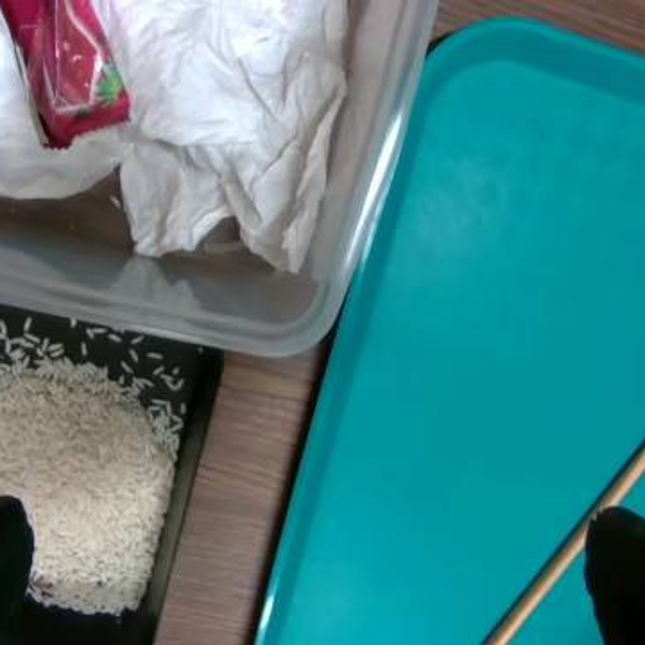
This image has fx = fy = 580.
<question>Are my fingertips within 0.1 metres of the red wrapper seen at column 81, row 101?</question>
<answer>no</answer>
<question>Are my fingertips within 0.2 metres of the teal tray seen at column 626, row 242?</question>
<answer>no</answer>
